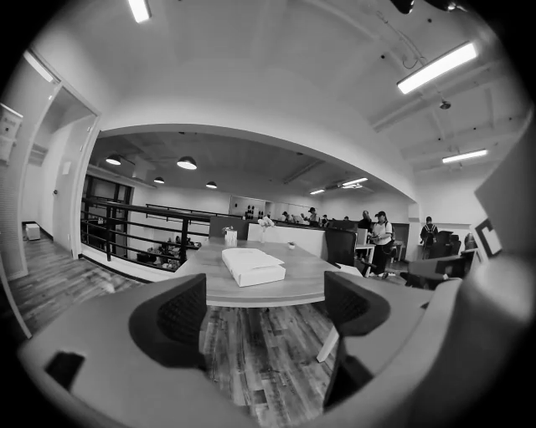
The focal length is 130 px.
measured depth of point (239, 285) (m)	0.48
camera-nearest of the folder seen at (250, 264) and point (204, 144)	folder seen at (250, 264)
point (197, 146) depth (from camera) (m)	3.91
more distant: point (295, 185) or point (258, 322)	point (295, 185)
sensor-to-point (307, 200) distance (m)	6.48
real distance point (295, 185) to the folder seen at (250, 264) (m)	6.14
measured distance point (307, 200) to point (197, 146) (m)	5.62
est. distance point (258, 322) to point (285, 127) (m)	2.45
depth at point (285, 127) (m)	1.59
